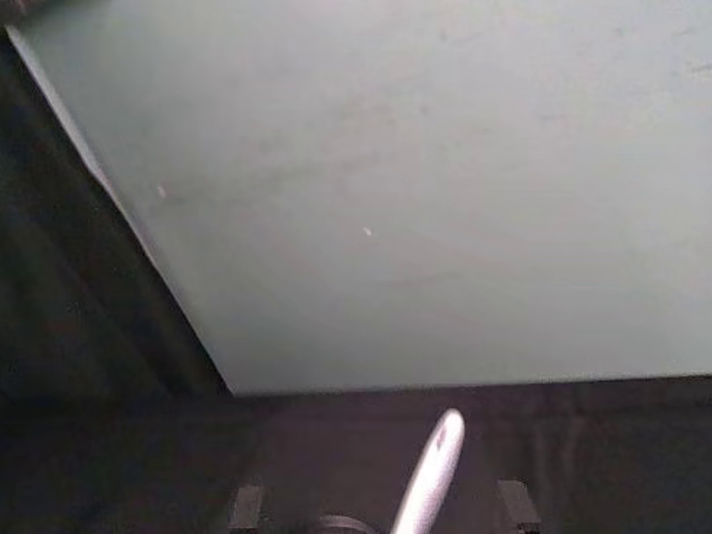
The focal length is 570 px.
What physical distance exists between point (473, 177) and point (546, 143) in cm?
9.4

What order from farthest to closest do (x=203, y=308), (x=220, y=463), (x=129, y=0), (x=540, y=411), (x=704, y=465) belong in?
1. (x=203, y=308)
2. (x=129, y=0)
3. (x=220, y=463)
4. (x=540, y=411)
5. (x=704, y=465)

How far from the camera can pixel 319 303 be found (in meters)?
0.918

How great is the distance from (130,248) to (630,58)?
0.769 m

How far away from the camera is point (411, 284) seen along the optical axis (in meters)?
0.836

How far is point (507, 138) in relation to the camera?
0.684 metres

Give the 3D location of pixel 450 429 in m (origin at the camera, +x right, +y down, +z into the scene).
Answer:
(0.034, 0.058, 0.201)

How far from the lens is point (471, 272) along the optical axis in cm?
79.2

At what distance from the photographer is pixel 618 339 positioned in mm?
766

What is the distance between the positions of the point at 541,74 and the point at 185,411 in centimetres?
54.1

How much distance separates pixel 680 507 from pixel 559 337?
0.481m

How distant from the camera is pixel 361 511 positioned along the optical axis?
41.5 centimetres

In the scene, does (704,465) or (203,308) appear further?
(203,308)

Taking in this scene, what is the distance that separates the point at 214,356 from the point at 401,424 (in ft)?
2.237

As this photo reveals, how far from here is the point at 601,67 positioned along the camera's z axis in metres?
0.613

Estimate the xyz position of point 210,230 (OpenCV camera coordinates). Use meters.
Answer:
(-0.236, -0.058, 0.924)

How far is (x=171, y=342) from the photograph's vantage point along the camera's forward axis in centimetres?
101.4

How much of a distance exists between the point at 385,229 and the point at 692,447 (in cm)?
50.8

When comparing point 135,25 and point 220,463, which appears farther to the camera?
point 135,25

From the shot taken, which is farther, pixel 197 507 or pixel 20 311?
pixel 20 311

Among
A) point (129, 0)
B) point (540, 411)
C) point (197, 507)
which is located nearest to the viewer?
point (540, 411)

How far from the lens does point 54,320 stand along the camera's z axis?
92.8 centimetres

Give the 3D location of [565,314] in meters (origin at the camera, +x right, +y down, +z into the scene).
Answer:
(0.283, 0.065, 0.774)
